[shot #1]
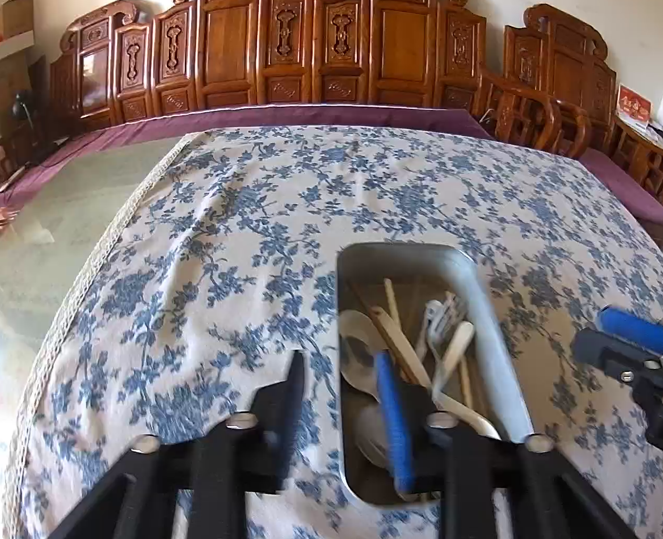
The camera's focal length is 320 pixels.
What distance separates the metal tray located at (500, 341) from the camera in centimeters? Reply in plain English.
21.0 centimeters or so.

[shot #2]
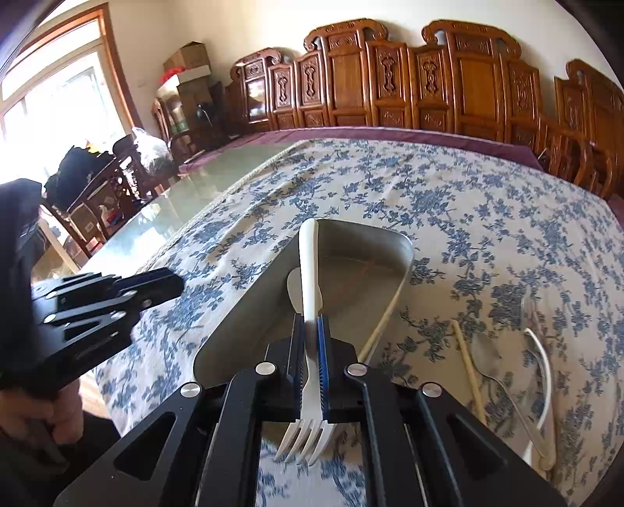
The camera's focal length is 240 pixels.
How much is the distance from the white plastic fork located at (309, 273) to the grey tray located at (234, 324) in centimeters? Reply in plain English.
Estimated: 10.4 centimeters.

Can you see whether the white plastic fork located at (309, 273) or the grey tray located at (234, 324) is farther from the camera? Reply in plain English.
I think the grey tray.

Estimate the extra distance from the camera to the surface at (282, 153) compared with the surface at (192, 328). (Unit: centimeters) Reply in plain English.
About 37.2 centimeters.

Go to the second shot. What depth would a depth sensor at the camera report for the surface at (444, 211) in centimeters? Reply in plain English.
Depth: 31.9 centimeters.

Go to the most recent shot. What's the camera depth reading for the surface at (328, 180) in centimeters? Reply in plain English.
It's 45.5 centimeters away.

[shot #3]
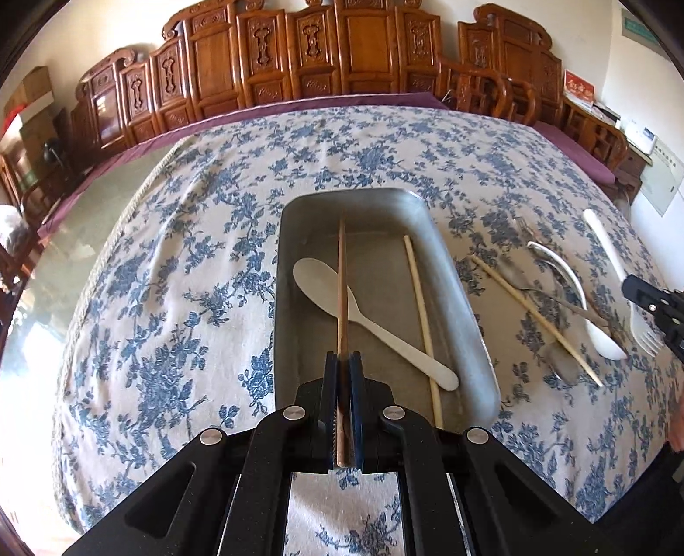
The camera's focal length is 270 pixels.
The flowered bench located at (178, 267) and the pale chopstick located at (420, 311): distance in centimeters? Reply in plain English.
Close to 25.6 centimeters.

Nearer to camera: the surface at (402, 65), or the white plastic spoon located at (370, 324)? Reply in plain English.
I'd say the white plastic spoon located at (370, 324).

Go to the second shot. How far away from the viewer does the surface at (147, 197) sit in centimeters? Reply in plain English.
Somewhere near 112.4 centimeters.

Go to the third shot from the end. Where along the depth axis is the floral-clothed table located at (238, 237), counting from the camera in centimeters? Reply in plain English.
Depth: 37.0 centimeters.

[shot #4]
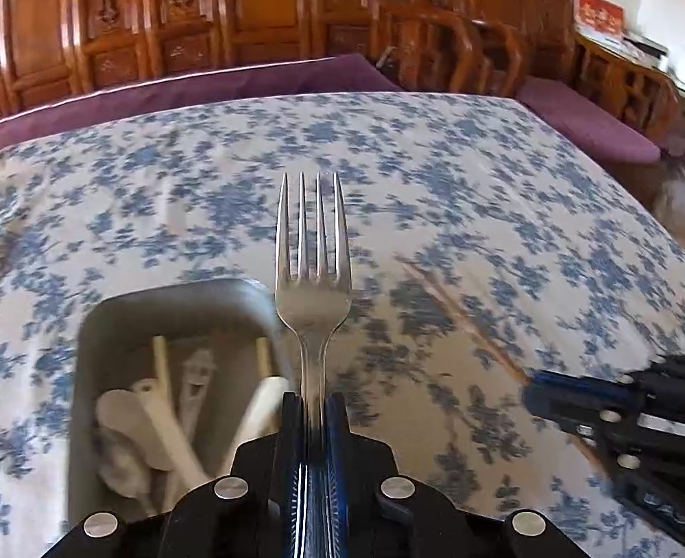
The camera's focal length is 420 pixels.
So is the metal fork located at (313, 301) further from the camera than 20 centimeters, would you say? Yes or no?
No.

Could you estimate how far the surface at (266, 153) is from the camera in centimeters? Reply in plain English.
Somewhere near 48.8 centimeters.

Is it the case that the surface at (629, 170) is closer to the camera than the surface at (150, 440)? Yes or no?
No.

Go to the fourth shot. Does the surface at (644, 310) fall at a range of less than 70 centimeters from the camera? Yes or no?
Yes.

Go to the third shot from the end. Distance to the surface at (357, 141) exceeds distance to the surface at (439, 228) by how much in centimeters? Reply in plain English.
Around 31.4 centimeters deeper.

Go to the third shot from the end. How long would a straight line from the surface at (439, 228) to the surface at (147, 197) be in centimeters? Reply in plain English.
The distance is about 143.7 centimeters.

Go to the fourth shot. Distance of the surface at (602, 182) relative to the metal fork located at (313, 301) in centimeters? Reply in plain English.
That's roughly 57.5 centimeters.

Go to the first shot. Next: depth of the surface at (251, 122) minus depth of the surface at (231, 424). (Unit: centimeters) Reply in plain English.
Estimated 92.3 centimeters.

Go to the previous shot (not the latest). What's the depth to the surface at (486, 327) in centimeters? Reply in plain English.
20.5 centimeters.

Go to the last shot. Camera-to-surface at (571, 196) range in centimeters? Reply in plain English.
Looks like 48.7 centimeters.

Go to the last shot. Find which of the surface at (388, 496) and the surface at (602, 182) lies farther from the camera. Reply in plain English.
The surface at (602, 182) sits farther back.

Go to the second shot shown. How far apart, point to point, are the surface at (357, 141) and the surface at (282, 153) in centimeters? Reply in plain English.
roughly 21.6 centimeters

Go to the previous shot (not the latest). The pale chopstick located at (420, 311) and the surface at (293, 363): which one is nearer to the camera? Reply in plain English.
That's the surface at (293, 363).

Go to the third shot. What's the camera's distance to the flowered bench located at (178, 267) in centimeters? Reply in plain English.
That's 26.2 centimeters.

